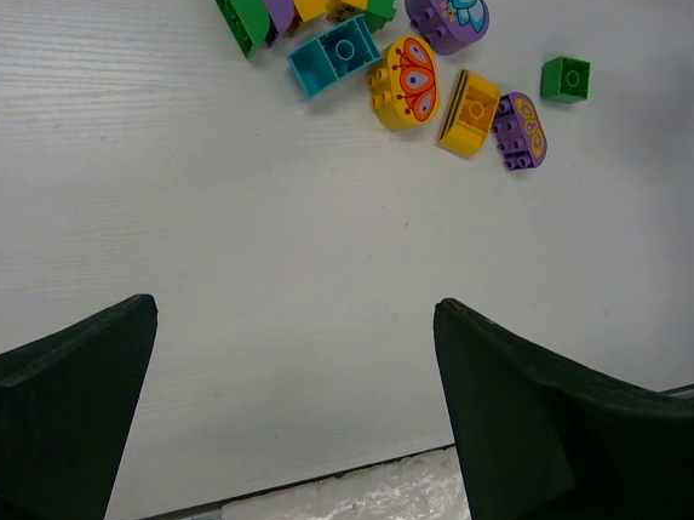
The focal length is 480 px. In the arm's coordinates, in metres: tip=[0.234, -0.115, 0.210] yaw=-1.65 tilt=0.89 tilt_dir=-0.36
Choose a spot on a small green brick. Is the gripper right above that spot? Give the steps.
Small green brick: at (565, 75)
Where the gripper would land: (212, 266)
Error right in the picture ≈ 0.286 m
Error up in the picture ≈ 0.156 m
Picture right, in the arm's axes = (cos(yaw), sin(yaw)) = (cos(-1.65), sin(-1.65)) = (-0.079, -0.997)
Picture up, in the arm's axes = (-sin(yaw), cos(yaw)) = (0.997, -0.079)
Move = error right × picture right + error up × picture up = 0.286 × (-0.079, -0.997) + 0.156 × (0.997, -0.079) = (0.133, -0.297) m
Target = tip + move = (0.234, -0.115) + (0.133, -0.297) = (0.367, -0.412) m
Distance to move = √(0.133² + (-0.297)²) = 0.325 m
Lined up (within 0.02 m)? 0.325 ≥ 0.02, so no
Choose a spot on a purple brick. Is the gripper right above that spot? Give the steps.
Purple brick: at (447, 11)
Where the gripper would land: (212, 266)
Error right in the picture ≈ 0.163 m
Error up in the picture ≈ 0.184 m
Picture right, in the arm's axes = (cos(yaw), sin(yaw)) = (cos(-1.65), sin(-1.65)) = (-0.079, -0.997)
Picture up, in the arm's axes = (-sin(yaw), cos(yaw)) = (0.997, -0.079)
Move = error right × picture right + error up × picture up = 0.163 × (-0.079, -0.997) + 0.184 × (0.997, -0.079) = (0.171, -0.177) m
Target = tip + move = (0.234, -0.115) + (0.171, -0.177) = (0.405, -0.292) m
Distance to move = √(0.171² + (-0.177)²) = 0.246 m
Lined up (within 0.02 m)? 0.246 ≥ 0.02, so no
